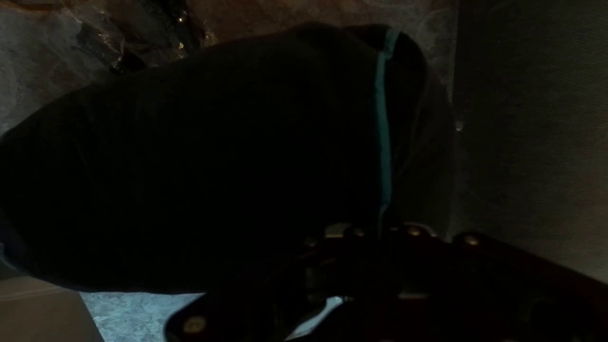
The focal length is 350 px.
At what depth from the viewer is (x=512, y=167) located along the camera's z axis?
383mm

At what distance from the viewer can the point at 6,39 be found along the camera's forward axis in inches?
13.49

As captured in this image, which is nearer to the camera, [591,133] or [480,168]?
[591,133]

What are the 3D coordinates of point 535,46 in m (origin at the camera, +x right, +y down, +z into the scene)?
(0.217, -0.120, 0.331)

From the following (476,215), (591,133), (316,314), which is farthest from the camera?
(476,215)

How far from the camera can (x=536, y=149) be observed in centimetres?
36.0

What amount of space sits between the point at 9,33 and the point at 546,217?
1.911 ft

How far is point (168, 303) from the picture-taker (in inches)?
20.37

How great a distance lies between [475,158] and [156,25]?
377 millimetres

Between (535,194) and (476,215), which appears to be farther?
(476,215)

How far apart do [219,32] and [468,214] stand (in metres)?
0.373

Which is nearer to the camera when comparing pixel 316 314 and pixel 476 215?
pixel 316 314

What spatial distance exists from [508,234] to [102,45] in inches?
18.28

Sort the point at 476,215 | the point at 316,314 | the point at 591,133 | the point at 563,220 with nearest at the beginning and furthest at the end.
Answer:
the point at 316,314 < the point at 591,133 < the point at 563,220 < the point at 476,215

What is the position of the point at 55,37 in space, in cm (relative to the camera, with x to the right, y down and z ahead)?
(-24.6, -13.3, 34.4)

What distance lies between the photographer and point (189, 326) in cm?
8.3

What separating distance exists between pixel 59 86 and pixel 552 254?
56.4cm

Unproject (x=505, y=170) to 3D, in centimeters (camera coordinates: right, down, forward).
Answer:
(22.3, -0.3, 39.0)

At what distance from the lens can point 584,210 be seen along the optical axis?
0.361 m

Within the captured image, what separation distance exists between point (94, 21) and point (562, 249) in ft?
1.714

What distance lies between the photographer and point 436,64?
0.416 metres

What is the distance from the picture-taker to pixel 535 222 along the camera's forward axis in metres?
0.387

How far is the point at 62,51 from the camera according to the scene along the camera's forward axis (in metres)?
0.351
